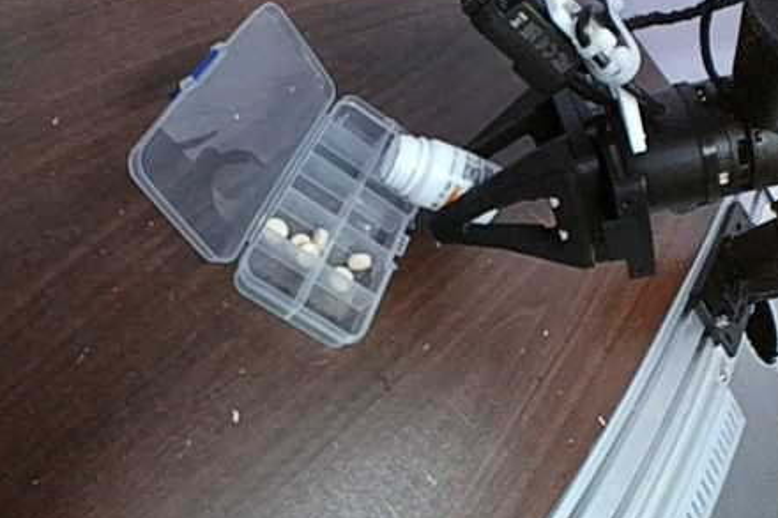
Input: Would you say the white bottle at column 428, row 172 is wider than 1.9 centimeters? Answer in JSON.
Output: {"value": true}
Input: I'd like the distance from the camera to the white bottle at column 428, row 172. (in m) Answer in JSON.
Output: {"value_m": 0.268}
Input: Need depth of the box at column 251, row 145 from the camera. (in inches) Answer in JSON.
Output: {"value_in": 10.4}
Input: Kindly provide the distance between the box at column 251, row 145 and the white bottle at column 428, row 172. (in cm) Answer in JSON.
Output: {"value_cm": 8.3}
